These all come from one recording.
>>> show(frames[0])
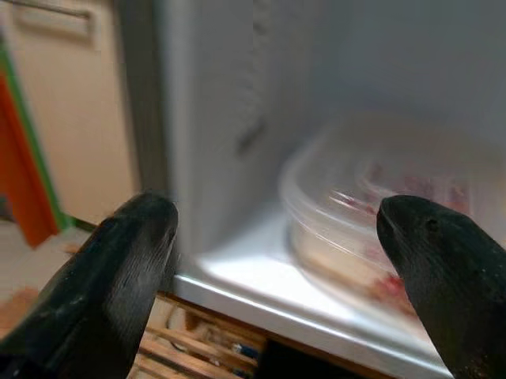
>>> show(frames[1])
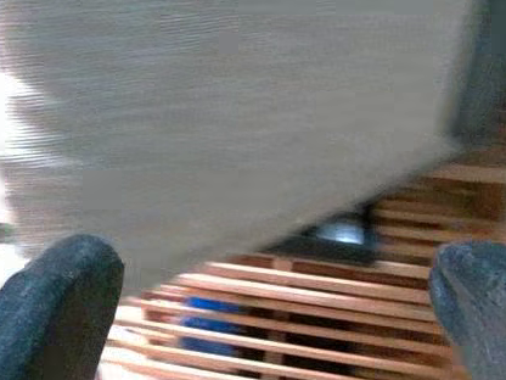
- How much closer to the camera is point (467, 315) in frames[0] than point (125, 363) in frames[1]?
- 70.2cm
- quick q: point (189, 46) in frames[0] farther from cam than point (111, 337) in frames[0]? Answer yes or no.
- yes
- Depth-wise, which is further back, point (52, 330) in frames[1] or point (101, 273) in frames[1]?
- point (101, 273) in frames[1]
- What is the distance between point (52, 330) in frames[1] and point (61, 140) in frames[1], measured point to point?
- about 16.8cm
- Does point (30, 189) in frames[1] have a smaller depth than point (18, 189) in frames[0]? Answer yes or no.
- yes
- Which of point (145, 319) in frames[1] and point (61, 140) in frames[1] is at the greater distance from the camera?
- point (145, 319) in frames[1]
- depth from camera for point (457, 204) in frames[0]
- about 21.8cm
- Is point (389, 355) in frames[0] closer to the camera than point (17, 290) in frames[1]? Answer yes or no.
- no
